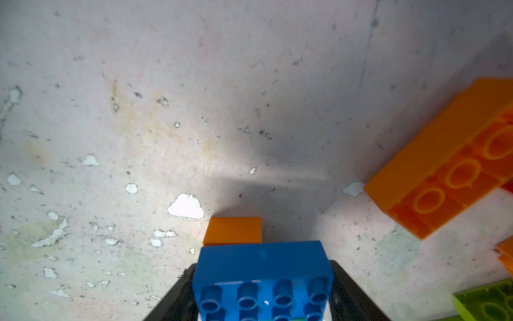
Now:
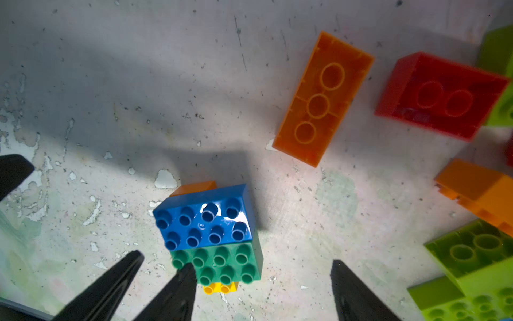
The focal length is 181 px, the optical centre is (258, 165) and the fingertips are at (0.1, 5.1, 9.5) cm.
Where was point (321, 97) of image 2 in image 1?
[471, 165]
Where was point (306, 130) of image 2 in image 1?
[430, 198]
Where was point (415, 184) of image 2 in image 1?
[476, 247]
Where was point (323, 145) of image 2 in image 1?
[443, 219]
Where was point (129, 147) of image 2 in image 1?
[133, 155]
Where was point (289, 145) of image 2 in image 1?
[401, 211]
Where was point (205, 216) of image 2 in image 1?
[281, 301]
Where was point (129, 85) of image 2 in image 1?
[153, 57]
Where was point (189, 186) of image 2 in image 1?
[228, 224]
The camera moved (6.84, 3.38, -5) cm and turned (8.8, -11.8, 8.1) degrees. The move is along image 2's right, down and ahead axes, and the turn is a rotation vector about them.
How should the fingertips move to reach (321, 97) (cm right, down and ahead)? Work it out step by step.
In image 1: (471, 165)
Lens distortion: small
Corrected for the turn = (471, 165) rotated by (-8.8, 11.8, -8.1) degrees = (589, 154)
Parallax in x = 589 - 321 = 268 px
Pixels from centre = 589 - 258 = 331 px
Depth = (focal length * move right - pixels from centre * move ahead) / parallax = (181 * 6.84 - 331 * (-5)) / 268 = (1238.04 - (-1655)) / 268 = 2893.04 / 268 = 10.8 cm
Right of the camera ~ 3.7 cm
Down from the camera ~ -3.8 cm
From the fingertips = (right, down, depth) - fingertips = (3.7, -3.8, 10.8) - (0.1, 5.1, 9.5) = (3.6, -8.9, 1.3) cm
Between the fingers? no
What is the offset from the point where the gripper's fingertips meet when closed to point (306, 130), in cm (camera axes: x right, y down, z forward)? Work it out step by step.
In image 1: (430, 198)
Lens distortion: small
Corrected for the turn = (430, 198) rotated by (-8.8, 11.8, -8.1) degrees = (536, 205)
Parallax in x = 536 - 306 = 230 px
Pixels from centre = 536 - 258 = 278 px
Depth = (focal length * move right - pixels from centre * move ahead) / parallax = (181 * 6.84 - 278 * (-5)) / 230 = (1238.04 - (-1390)) / 230 = 2628.04 / 230 = 11.4 cm
Right of the camera = (x - centre x) * depth / focal length = (306 - 258) * 11.4 / 181 = 3.0 cm
Down from the camera = (y - centre y) * depth / focal length = (130 - 165) * 11.4 / 181 = -2.2 cm
From the fingertips = (right, down, depth) - fingertips = (3.0, -2.2, 11.4) - (0.1, 5.1, 9.5) = (2.9, -7.3, 1.9) cm
Between the fingers? no
